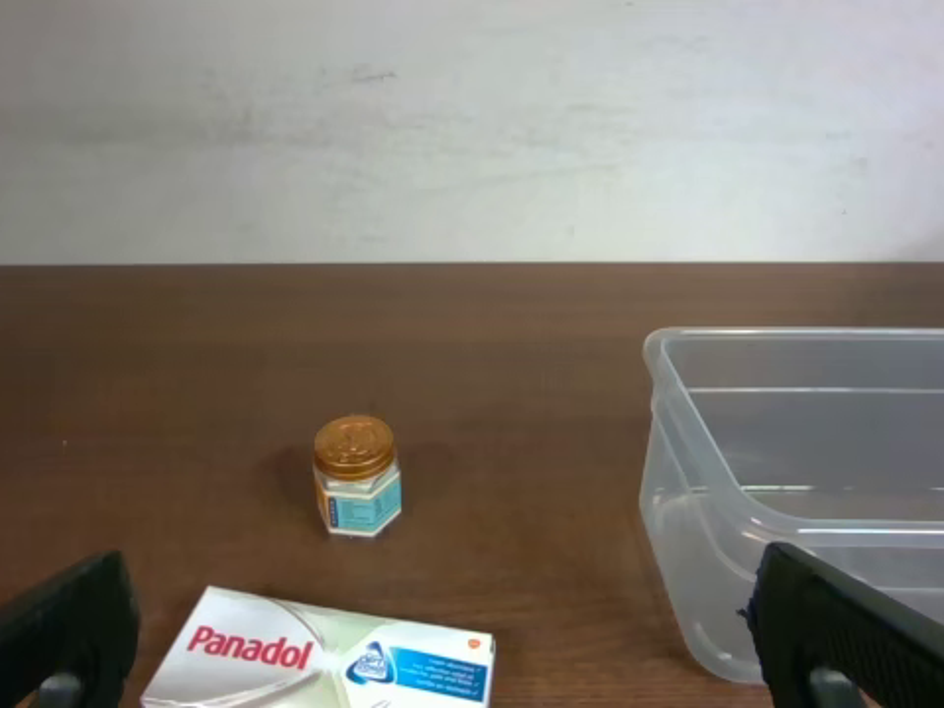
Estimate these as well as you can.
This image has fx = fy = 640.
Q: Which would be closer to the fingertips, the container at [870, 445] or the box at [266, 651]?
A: box
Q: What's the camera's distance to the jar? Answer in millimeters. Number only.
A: 309
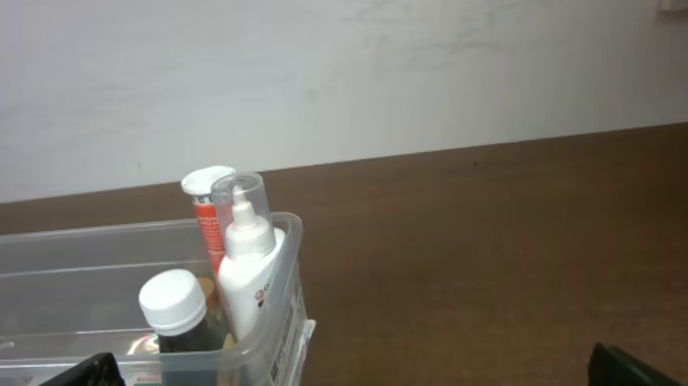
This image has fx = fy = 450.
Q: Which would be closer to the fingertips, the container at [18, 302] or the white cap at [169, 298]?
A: white cap
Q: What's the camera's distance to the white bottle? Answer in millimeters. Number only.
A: 254
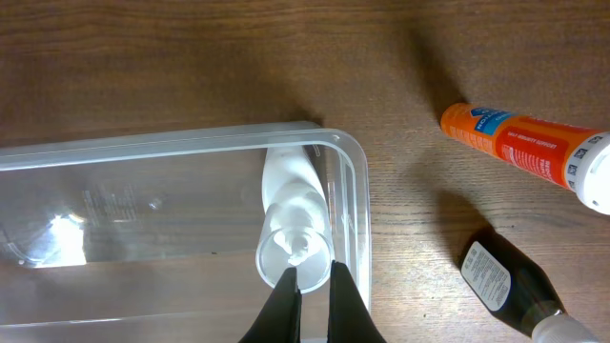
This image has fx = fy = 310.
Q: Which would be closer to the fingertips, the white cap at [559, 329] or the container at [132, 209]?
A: white cap
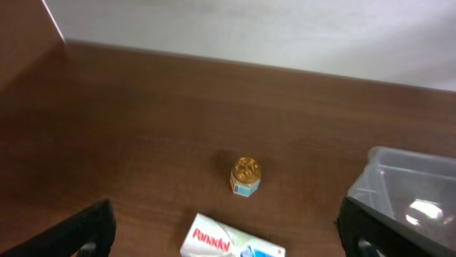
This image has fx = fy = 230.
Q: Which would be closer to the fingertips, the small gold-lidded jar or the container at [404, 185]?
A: small gold-lidded jar
